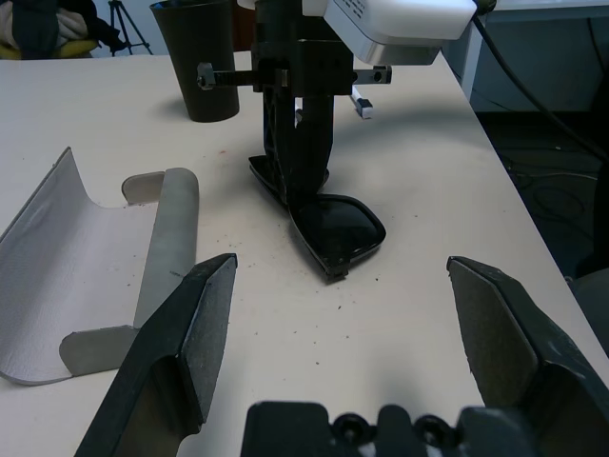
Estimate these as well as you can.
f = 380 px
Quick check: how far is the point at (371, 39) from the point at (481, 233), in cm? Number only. 14.4
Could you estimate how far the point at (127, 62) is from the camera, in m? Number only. 0.692
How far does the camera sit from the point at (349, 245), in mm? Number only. 217
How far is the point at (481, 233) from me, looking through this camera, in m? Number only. 0.233
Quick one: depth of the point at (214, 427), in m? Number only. 0.152
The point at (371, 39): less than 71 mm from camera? No.
